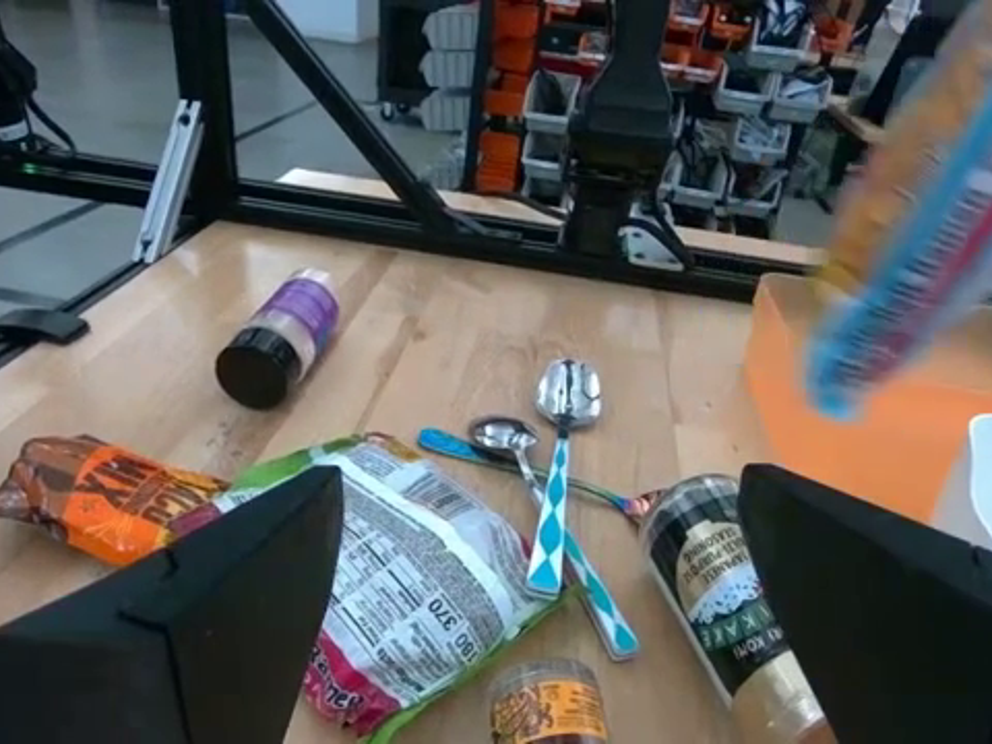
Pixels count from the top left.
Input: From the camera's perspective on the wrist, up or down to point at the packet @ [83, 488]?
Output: Down
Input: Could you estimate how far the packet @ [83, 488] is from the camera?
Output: About 11.7 in
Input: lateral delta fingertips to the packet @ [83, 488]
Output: Left 7.3 in
